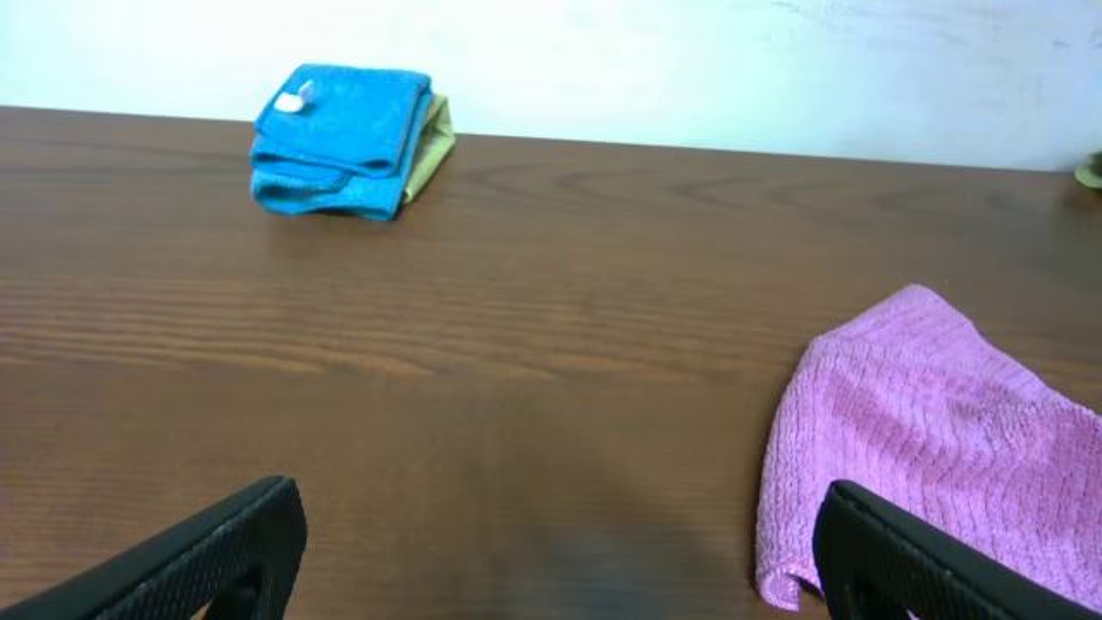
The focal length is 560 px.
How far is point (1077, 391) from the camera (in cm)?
35.6
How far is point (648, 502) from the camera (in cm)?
27.2
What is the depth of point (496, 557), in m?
0.25
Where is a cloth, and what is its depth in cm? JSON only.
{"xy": [334, 148], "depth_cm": 43.5}
